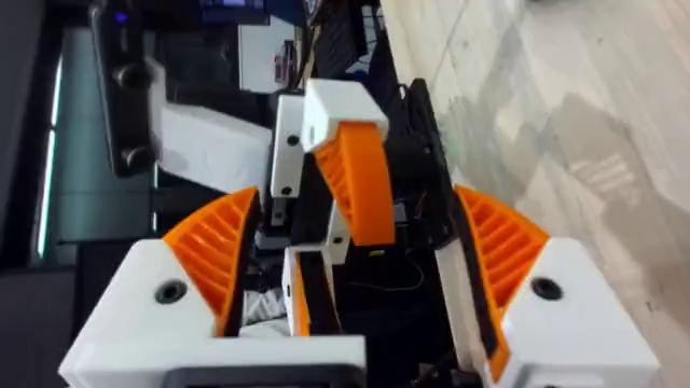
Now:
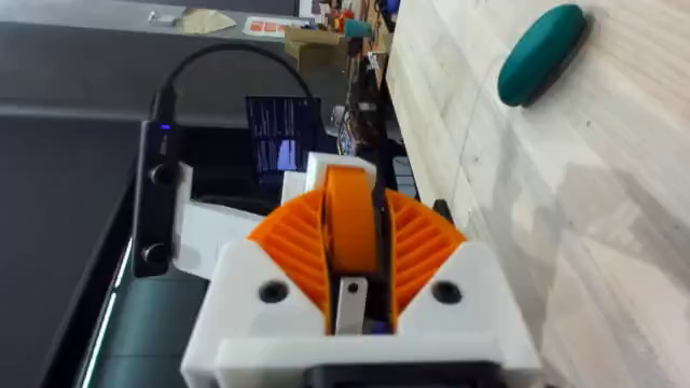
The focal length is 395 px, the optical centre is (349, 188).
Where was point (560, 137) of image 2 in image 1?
[565, 47]
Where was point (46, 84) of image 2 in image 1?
out of view
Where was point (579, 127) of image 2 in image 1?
[589, 42]
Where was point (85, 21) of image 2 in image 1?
out of view
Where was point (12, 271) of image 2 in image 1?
out of view
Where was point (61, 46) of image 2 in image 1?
out of view
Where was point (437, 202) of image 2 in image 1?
[415, 81]
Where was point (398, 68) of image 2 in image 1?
out of view
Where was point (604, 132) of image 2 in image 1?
[614, 55]
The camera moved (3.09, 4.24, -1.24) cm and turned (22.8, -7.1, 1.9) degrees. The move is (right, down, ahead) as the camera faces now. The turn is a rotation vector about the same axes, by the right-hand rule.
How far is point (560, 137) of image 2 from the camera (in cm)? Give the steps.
Same point in image 1: (565, 47)
Lens distortion: small
Without the rotation = (565, 47) rotated by (-22.8, 7.1, -1.9) degrees = (615, 198)
Disparity in y = 198 - 137 = 61 px
Pixels from centre = 198 - 188 = 10 px
Depth = (focal length · move down - pixels from centre · move ahead) / disparity = (395 · 4.24 - 10 · (-1.24)) / 61 = (1674.8 - (-12.4)) / 61 = 1687.2 / 61 = 27.7 cm
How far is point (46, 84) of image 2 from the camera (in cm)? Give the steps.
Same point in image 1: out of view, so can't triangulate
Estimated depth ≈ 255.6 cm
